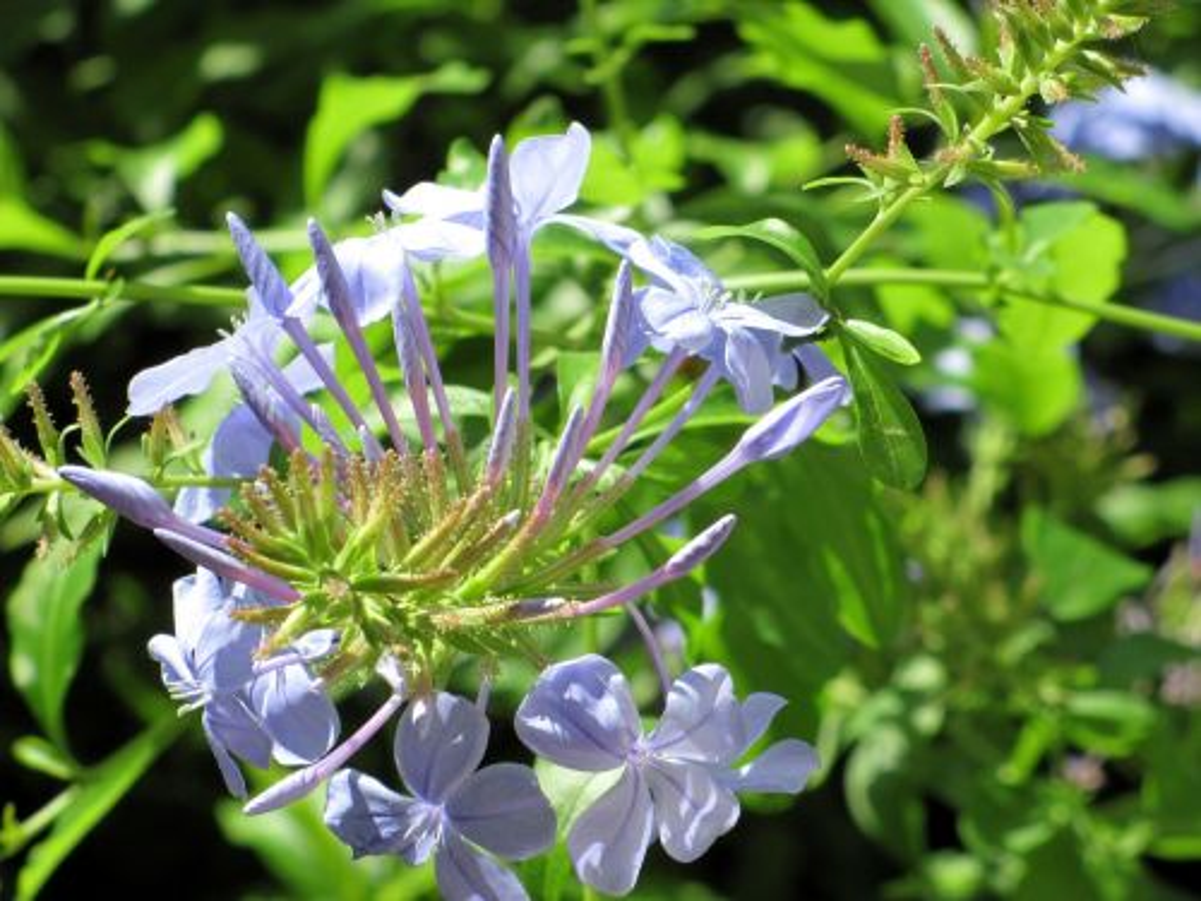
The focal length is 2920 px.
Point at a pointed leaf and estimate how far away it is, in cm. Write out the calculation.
Position in the image: (885, 424)
Opposite edges: (851, 342), (909, 486)
Apparent size = √((909 - 851)² + (486 - 342)²) = 155 px
Physical size ≈ 1.8 cm
Depth = focal length × physical size / apparent size = 2920 × 1.8 / 155 = 33.9 cm
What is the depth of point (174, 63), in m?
0.594
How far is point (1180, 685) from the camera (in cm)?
55.2
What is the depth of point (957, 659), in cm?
49.7
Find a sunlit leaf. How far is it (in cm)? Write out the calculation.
Position in the image: (368, 111)
Opposite edges: (306, 150), (459, 63)
Apparent size = √((459 - 306)² + (150 - 63)²) = 176 px
Physical size ≈ 2.9 cm
Depth = focal length × physical size / apparent size = 2920 × 2.9 / 176 = 48.1 cm
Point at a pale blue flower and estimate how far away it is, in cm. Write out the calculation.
Position in the image: (527, 191)
Opposite edges: (390, 207), (635, 231)
Apparent size = √((635 - 390)² + (231 - 207)²) = 246 px
Physical size ≈ 2.9 cm
Depth = focal length × physical size / apparent size = 2920 × 2.9 / 246 = 34.4 cm
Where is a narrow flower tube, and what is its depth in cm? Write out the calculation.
Position in the image: (500, 258)
Opposite edges: (498, 135), (498, 414)
Apparent size = 414 - 135 = 279 px
Physical size ≈ 3.2 cm
Depth = focal length × physical size / apparent size = 2920 × 3.2 / 279 = 33.5 cm
